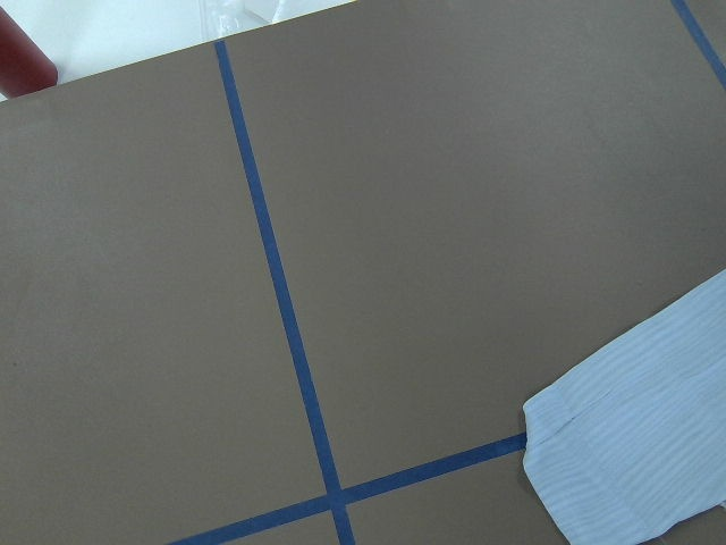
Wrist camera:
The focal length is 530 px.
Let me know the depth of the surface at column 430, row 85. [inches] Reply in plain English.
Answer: Seen from the camera, the surface at column 430, row 85 lies at a depth of 17.8 inches.
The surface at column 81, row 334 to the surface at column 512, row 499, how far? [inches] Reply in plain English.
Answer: The surface at column 81, row 334 and the surface at column 512, row 499 are 13.3 inches apart.
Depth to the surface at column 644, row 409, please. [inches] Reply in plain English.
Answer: The depth of the surface at column 644, row 409 is 14.4 inches.
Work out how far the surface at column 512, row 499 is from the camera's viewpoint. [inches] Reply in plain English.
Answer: The range from the camera to the surface at column 512, row 499 is 14.0 inches.
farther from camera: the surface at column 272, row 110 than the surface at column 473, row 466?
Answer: Yes.
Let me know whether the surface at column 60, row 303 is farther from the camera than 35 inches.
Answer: No.
